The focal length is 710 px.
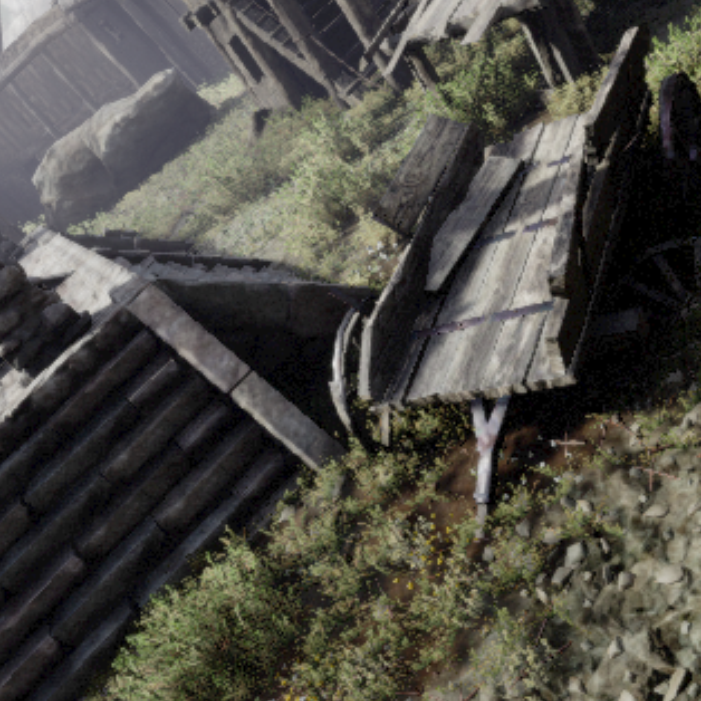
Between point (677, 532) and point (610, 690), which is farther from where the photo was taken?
point (677, 532)

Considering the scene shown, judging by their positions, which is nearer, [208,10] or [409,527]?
[409,527]

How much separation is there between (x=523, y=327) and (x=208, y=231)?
1076 centimetres

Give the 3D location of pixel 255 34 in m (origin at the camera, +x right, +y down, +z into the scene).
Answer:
(-1.70, -6.28, 16.12)

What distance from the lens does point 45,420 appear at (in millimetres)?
6493

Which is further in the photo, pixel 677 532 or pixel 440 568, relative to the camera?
pixel 440 568

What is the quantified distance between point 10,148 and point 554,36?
33.8m

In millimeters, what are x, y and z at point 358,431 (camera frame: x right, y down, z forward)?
(90, 603, 5137)

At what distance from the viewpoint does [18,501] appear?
20.3ft

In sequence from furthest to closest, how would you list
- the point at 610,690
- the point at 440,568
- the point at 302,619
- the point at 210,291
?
the point at 210,291
the point at 302,619
the point at 440,568
the point at 610,690

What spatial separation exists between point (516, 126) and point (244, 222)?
6203mm

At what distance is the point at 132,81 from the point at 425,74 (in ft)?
84.6

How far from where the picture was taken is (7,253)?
52.7 ft

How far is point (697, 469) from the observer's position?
136 inches

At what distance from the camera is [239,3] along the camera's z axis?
52.1 feet

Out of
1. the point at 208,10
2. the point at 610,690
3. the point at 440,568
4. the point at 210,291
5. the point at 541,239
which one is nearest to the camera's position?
the point at 610,690

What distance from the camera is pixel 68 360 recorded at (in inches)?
256

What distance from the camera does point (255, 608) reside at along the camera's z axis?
512cm

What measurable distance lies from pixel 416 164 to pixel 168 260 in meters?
5.18

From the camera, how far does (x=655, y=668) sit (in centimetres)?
285

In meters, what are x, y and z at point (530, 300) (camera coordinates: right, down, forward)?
(1.18, -0.31, 4.56)

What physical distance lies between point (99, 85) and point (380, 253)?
29234 mm

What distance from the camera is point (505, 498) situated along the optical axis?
14.0 feet
